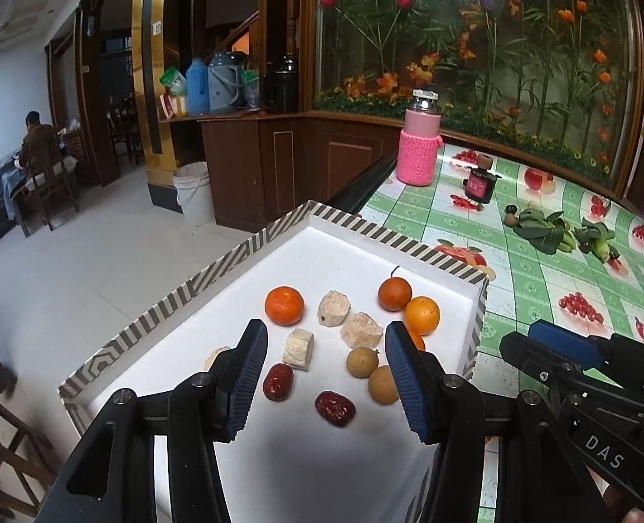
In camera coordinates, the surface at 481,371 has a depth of 0.204 m.
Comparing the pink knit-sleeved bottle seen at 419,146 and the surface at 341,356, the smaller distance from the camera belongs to the surface at 341,356.
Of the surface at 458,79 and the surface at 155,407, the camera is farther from the surface at 458,79.
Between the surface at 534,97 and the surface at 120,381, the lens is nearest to the surface at 120,381.
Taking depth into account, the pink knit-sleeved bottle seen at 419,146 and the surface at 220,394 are 0.505 m apart.
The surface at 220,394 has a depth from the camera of 0.072 m.
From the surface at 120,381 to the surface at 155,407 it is 0.151 m.
